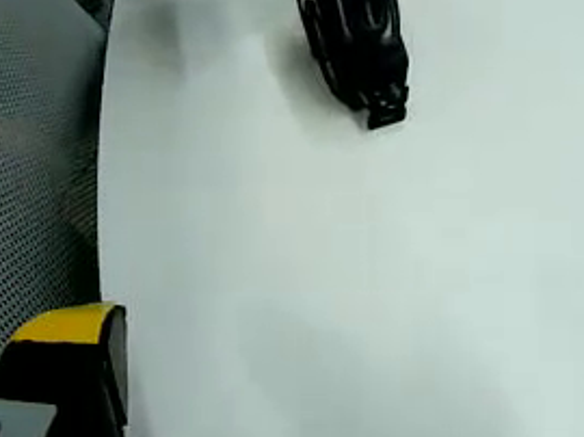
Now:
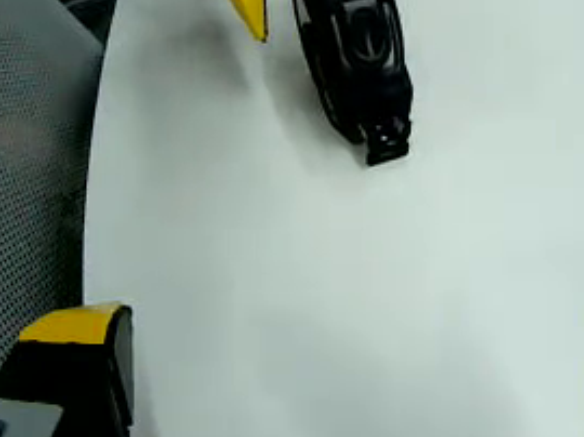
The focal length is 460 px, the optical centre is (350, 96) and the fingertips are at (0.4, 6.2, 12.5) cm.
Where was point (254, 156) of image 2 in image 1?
[257, 124]
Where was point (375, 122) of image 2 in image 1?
[374, 88]
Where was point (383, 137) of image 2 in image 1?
[382, 102]
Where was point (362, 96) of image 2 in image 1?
[362, 64]
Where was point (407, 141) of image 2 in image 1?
[405, 106]
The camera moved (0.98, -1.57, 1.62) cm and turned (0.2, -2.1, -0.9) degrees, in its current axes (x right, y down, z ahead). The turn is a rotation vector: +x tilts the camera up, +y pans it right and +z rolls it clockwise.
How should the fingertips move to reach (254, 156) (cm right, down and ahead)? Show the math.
In image 1: (257, 124)
Lens distortion: small
Without the rotation = (257, 124) rotated by (-0.2, 2.1, 0.9) degrees = (274, 124)
Disparity in y = 124 - 156 = -32 px
Pixels from centre = 124 - 96 = 28 px
Depth = (focal length · move down - pixels from centre · move ahead) / disparity = (460 · (-1.57) - 28 · 1.62) / (-32) = (-722.2 - 45.36) / (-32) = -767.56 / (-32) = 24.0 cm
Right of the camera = (x - centre x) · depth / focal length = (254 - 350) · 24.0 / 460 = -5.0 cm
Down from the camera = (y - centre y) · depth / focal length = (156 - 96) · 24.0 / 460 = 3.1 cm
Offset = (right, down, depth) - fingertips = (-5.0, 3.1, 24.0) - (0.4, 6.2, 12.5) = (-5.4, -3.1, 11.5) cm
Is that point where the fingertips would close? no
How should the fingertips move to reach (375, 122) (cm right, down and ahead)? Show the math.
In image 1: (374, 88)
Lens distortion: small
Without the rotation = (374, 88) rotated by (-0.2, 2.1, 0.9) degrees = (391, 90)
Disparity in y = 90 - 122 = -32 px
Pixels from centre = 90 - 96 = -6 px
Depth = (focal length · move down - pixels from centre · move ahead) / disparity = (460 · (-1.57) - (-6) · 1.62) / (-32) = (-722.2 - (-9.72)) / (-32) = -712.48 / (-32) = 22.3 cm
Right of the camera = (x - centre x) · depth / focal length = (375 - 350) · 22.3 / 460 = 1.2 cm
Down from the camera = (y - centre y) · depth / focal length = (122 - 96) · 22.3 / 460 = 1.3 cm
Offset = (right, down, depth) - fingertips = (1.2, 1.3, 22.3) - (0.4, 6.2, 12.5) = (0.8, -4.9, 9.8) cm
Is that point where the fingertips would close? no
